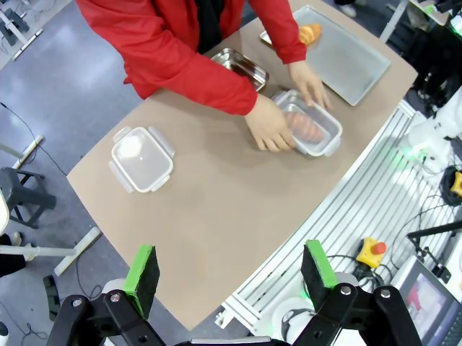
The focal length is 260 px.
Question: If you kept only the pixel columns with index below width / 2, would the lid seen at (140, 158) still be visible?
Answer: Yes

Question: If I push the lid from its right side, will it move away from the centre or toward the centre of the photo?
Answer: Away from the centre

